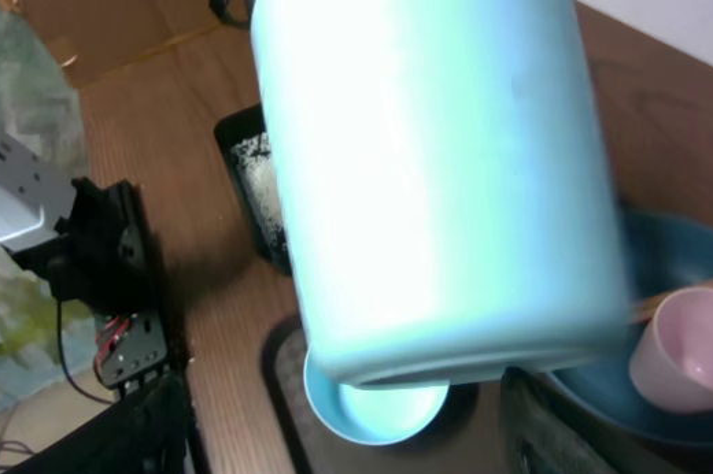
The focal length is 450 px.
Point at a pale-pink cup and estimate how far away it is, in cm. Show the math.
Position in the image: (702, 358)
Endpoints: (702, 288), (702, 410)
Apparent size = 410 - 288 = 122 px
Actual size ≈ 8.3 cm
Depth = focal length × actual size / apparent size = 450 × 8.3 / 122 = 30.6 cm
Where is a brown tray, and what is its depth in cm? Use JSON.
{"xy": [450, 459], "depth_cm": 35.6}
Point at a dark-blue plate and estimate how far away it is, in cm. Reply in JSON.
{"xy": [682, 254], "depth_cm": 39.2}
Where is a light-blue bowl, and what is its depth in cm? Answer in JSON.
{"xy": [377, 417], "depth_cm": 38.3}
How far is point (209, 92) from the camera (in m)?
0.733
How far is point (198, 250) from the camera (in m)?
0.542
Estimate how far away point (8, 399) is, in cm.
139.5
